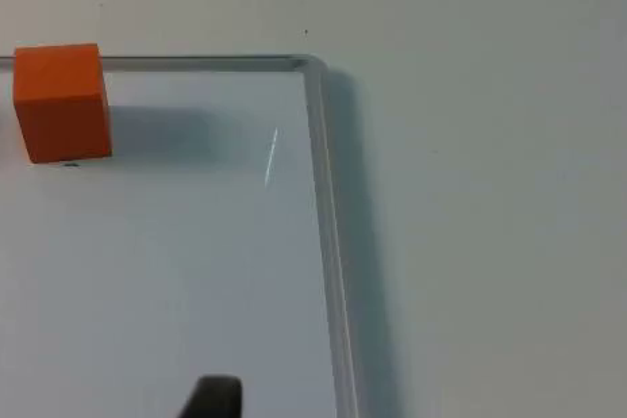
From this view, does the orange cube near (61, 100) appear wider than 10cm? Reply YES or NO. NO
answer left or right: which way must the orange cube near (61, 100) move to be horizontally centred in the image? right
